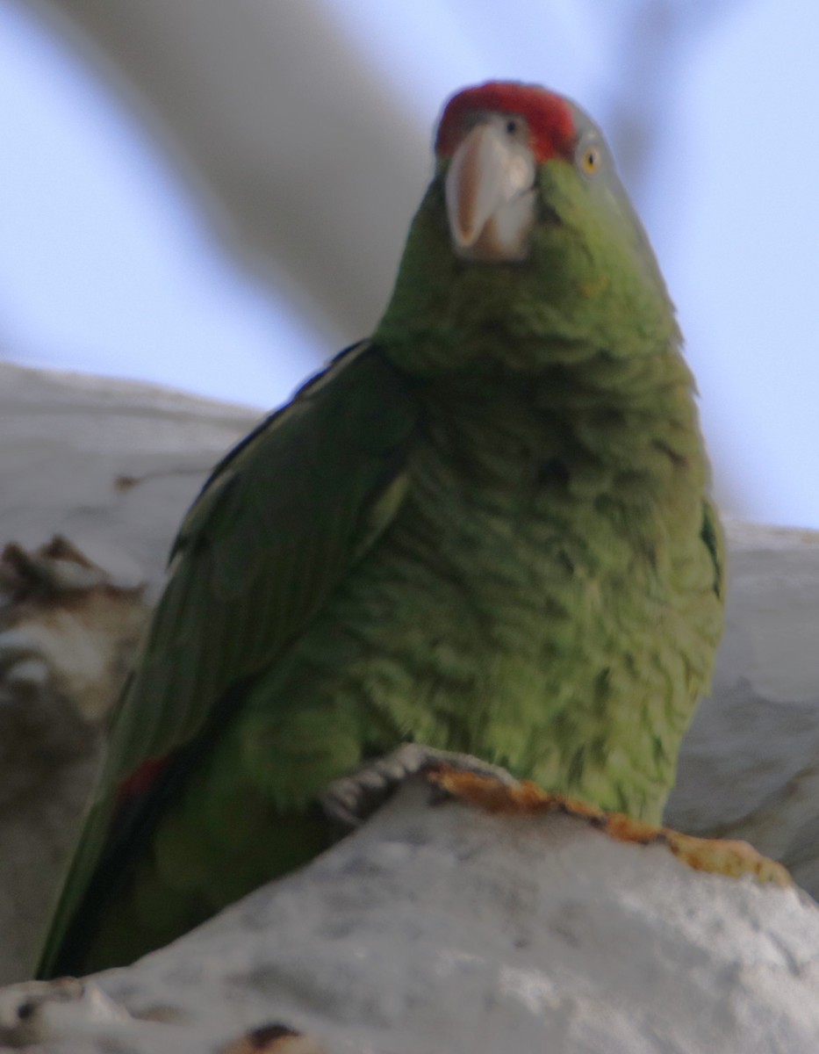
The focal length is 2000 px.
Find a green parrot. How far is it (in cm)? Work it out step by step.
Position in the image: (429, 550)
Edge pixels: (101, 968), (644, 234)
Size in the image = sqrt((644 - 101)^2 + (968 - 234)^2) = 913 px
Actual size: about 24.0 cm
Depth = focal length * actual size / size in the image = 2000 * 24.0 / 913 = 52.6 cm
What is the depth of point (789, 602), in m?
0.624
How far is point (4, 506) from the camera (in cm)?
62.0
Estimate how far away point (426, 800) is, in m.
0.448
